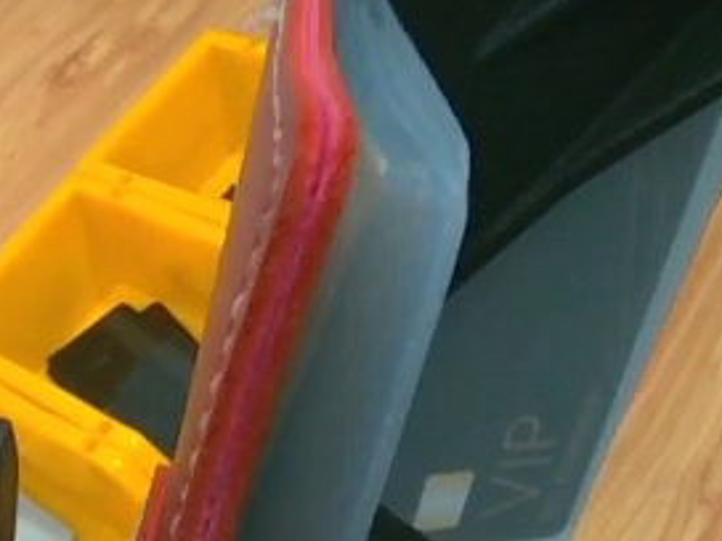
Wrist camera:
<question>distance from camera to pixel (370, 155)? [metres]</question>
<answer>Approximately 0.085 m.</answer>
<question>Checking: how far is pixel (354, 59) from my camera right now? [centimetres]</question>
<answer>Pixel (354, 59) sits about 10.0 cm away.</answer>
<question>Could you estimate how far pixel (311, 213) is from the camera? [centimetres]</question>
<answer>The camera is 8.3 cm from pixel (311, 213).</answer>
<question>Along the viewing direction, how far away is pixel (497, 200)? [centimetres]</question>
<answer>Depth: 14.7 cm.</answer>
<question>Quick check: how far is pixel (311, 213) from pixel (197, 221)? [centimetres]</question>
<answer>I'd say 47.1 cm.</answer>
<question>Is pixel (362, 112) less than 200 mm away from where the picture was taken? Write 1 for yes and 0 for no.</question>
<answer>1</answer>
